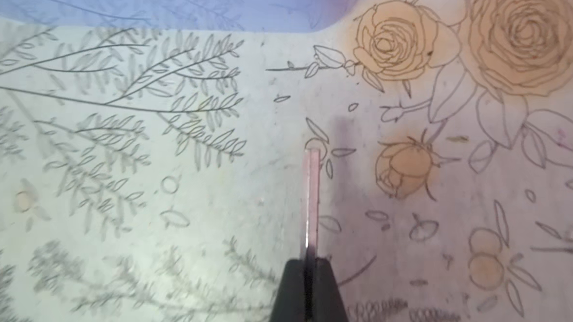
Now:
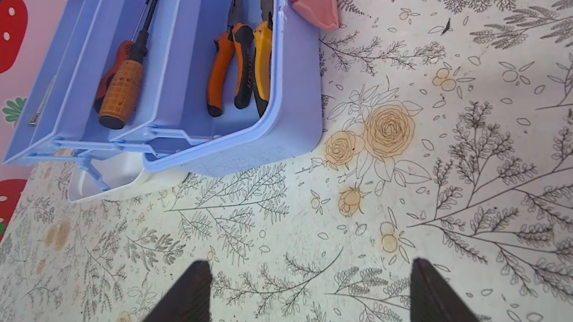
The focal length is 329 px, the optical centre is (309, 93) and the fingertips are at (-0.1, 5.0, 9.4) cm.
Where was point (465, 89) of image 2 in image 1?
out of view
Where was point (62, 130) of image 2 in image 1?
out of view
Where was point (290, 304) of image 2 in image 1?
out of view
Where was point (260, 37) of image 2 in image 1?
out of view
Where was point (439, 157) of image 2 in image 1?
out of view
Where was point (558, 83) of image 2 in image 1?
out of view
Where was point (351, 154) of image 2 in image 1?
[421, 64]
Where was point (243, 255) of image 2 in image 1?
[117, 220]
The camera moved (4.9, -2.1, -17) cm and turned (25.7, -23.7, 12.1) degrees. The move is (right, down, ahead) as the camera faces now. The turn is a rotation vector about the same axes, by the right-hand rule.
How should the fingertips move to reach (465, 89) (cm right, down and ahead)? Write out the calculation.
In image 1: out of view, so can't triangulate
Estimated depth ≈ 22.1 cm
Right of the camera = (x - centre x) · depth / focal length = (465 - 309) · 22.1 / 329 = 10.5 cm
Down from the camera = (y - centre y) · depth / focal length = (89 - 93) · 22.1 / 329 = -0.3 cm
Offset = (right, down, depth) - fingertips = (10.5, -0.3, 22.1) - (-0.1, 5.0, 9.4) = (10.6, -5.3, 12.7) cm
Would closing now pinch that exact spot? no
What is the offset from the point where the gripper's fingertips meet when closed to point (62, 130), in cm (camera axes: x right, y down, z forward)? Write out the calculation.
In image 1: out of view, so can't triangulate
Estimated depth ≈ 26.9 cm
Right of the camera ≈ -20.3 cm
Down from the camera ≈ 2.8 cm
Offset = (right, down, depth) - fingertips = (-20.3, 2.8, 26.9) - (-0.1, 5.0, 9.4) = (-20.2, -2.2, 17.5) cm
Would closing now pinch that exact spot? no
